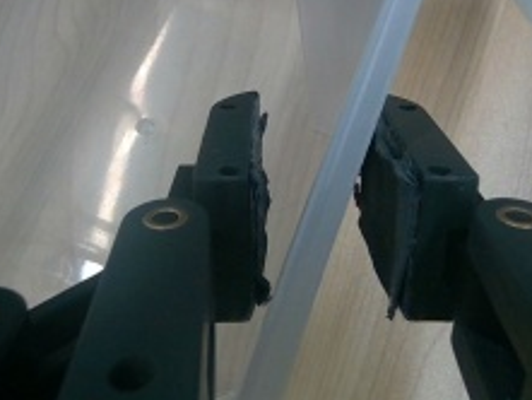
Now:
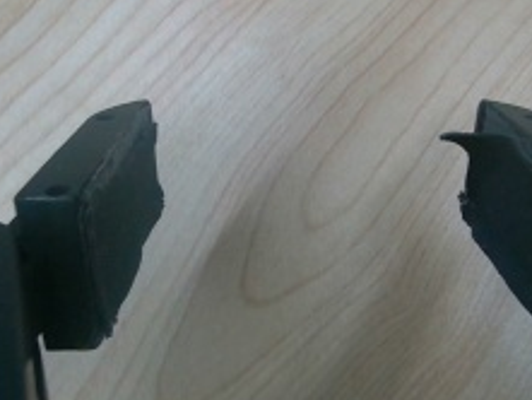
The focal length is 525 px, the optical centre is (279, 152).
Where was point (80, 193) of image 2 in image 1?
on the gripper
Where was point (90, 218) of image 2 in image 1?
on the gripper
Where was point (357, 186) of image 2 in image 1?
out of view
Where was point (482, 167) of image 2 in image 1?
on the gripper
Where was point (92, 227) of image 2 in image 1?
on the gripper
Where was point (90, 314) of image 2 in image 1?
on the gripper
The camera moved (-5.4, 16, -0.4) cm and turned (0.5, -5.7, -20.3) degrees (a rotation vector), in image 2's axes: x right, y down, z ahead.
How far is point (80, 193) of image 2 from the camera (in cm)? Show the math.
In image 1: it moves with the camera, so can't triangulate
Depth by eye ≈ 7.3 cm
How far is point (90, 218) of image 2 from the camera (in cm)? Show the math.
In image 1: it moves with the camera, so can't triangulate
Depth by eye ≈ 7.3 cm
